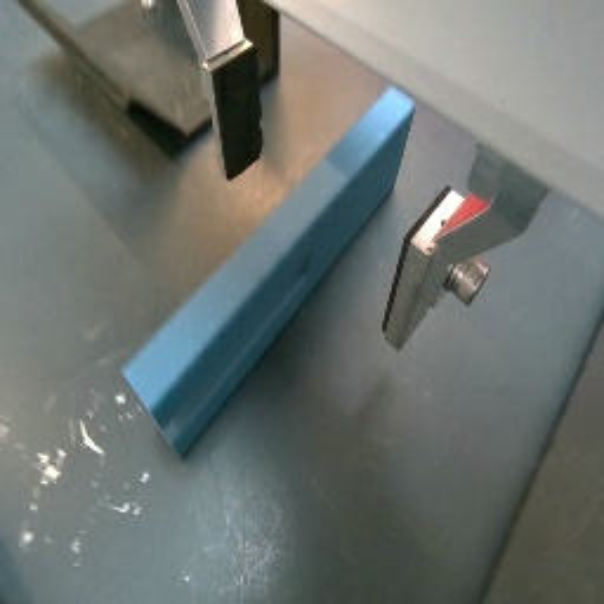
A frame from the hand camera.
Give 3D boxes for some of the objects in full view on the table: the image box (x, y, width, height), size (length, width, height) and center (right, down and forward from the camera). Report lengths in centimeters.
1. blue rectangular box: [123, 90, 290, 365]; [14.6, 1.7, 4.0]; [-0.1, -1.4, 15.6] cm

